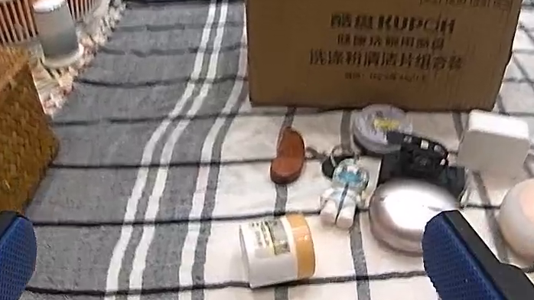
breadth of the white-and-yellow jar (cm)	4.1
nearer item, the silver egg-shaped case vs the small white cylinder	silver egg-shaped case
the black gadget depth estimate (cm)	31.1
the open cardboard box observed depth (cm)	34.6
camera proximity the white adapter vs the white-and-yellow jar	white-and-yellow jar
